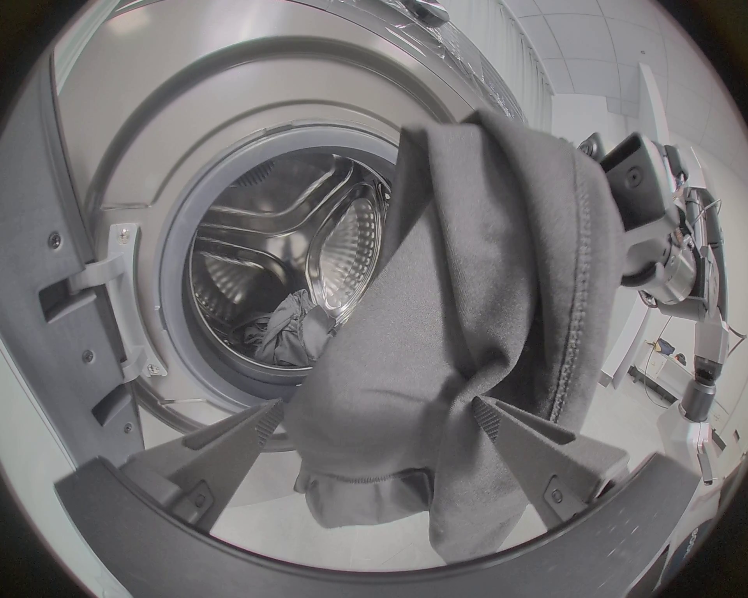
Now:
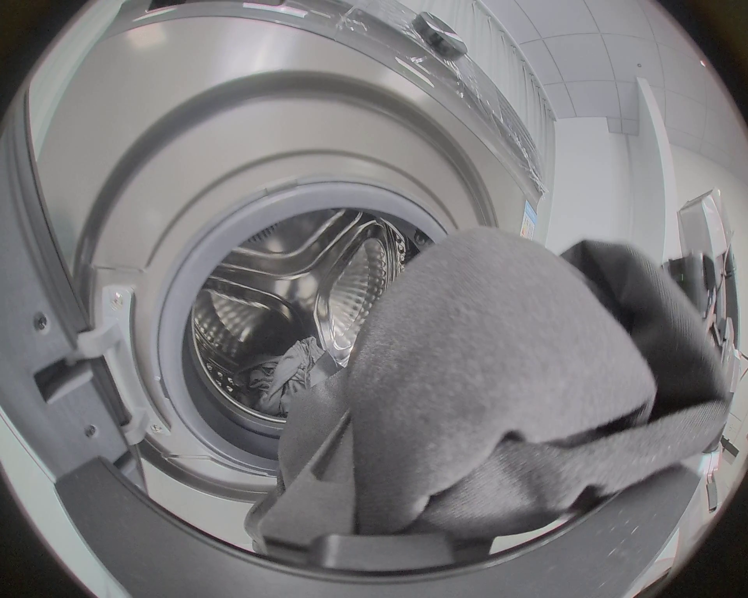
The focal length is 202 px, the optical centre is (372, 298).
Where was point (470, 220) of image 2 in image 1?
hidden
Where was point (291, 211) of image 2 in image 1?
[287, 149]
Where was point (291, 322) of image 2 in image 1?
[283, 281]
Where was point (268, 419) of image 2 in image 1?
[263, 366]
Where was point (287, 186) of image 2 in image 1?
[284, 128]
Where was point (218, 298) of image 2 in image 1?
[211, 262]
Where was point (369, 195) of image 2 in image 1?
[356, 138]
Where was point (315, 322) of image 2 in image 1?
[306, 282]
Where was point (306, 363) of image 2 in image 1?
[298, 314]
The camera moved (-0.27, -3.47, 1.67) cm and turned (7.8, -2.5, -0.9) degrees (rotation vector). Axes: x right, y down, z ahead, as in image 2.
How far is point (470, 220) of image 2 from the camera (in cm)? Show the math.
In image 1: hidden, so can't triangulate
Estimated depth ≈ 19.9 cm
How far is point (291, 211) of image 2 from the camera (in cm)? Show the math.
In image 1: (287, 149)
Lens distortion: too large to triangulate
Estimated depth ≈ 11.3 cm
